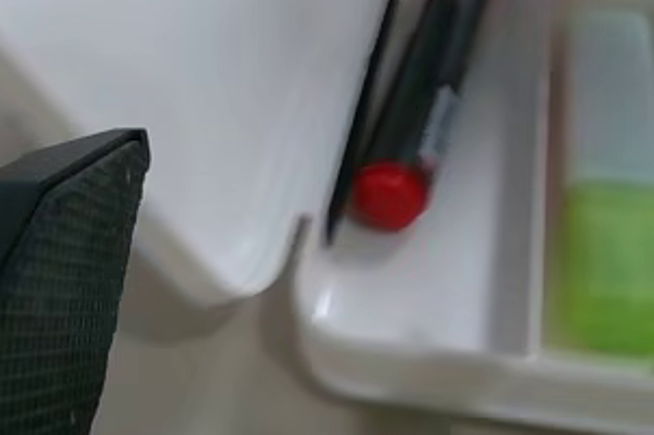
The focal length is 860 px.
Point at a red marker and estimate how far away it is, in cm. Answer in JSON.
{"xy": [408, 148], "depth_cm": 20.1}
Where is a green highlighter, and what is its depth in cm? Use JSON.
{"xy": [624, 256], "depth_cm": 17.6}
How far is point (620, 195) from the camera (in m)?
0.19
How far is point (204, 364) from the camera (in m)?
0.18
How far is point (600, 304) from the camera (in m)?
0.17
